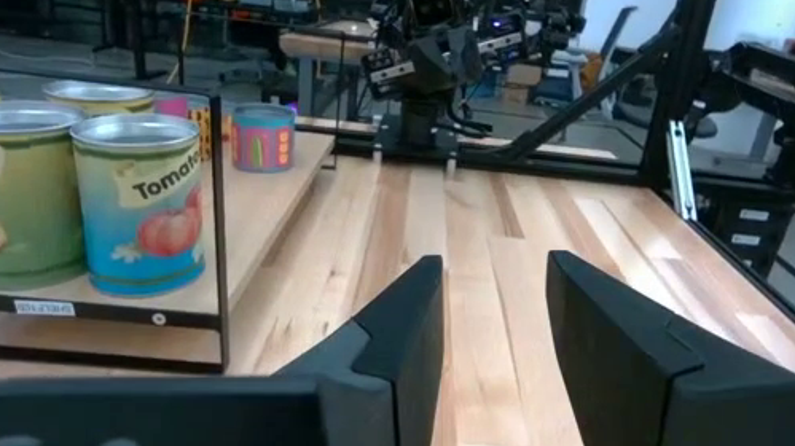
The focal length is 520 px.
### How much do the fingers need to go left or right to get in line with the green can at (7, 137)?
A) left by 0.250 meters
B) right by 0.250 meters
A)

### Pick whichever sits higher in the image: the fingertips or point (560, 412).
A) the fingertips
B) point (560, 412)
A)

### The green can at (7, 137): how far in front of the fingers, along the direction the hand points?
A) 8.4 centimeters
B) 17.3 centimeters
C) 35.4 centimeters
B)

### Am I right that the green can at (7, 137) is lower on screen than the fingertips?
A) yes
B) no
B)

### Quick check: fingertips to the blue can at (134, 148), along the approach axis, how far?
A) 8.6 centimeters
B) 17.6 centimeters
B)

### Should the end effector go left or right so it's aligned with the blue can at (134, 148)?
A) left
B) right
A)

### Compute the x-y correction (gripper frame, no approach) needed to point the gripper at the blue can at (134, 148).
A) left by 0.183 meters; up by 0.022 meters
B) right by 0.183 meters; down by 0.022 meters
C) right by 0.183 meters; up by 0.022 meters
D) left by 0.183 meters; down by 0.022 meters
D)

